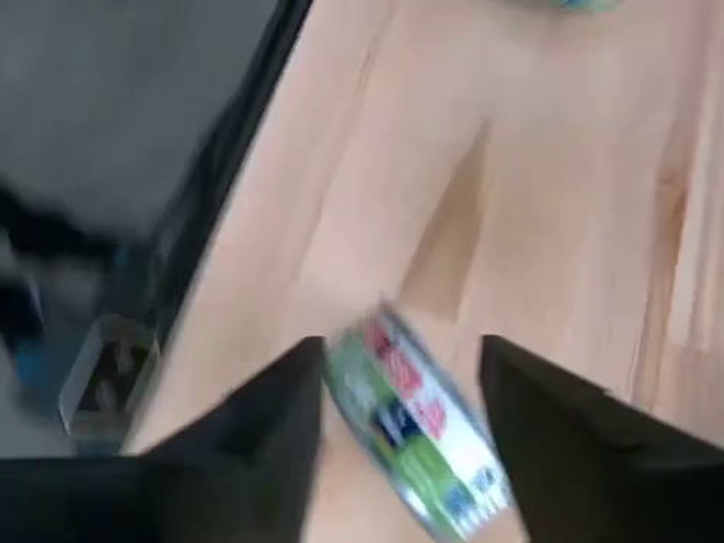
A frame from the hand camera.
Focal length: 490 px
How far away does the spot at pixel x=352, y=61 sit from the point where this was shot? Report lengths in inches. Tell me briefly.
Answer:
The camera is 11.3 inches from the spot at pixel x=352, y=61.
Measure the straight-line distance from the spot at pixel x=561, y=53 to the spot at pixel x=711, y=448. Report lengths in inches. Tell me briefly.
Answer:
Estimated: 10.5 inches.
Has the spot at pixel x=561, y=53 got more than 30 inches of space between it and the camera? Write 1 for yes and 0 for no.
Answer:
0
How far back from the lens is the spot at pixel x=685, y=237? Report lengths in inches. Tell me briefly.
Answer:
That's 9.3 inches.
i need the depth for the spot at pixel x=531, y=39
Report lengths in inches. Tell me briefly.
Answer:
That's 11.0 inches.
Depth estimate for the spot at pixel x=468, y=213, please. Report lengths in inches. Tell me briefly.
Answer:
9.9 inches, roughly.
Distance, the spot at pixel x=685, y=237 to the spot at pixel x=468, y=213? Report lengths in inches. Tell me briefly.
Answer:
Just about 4.1 inches.
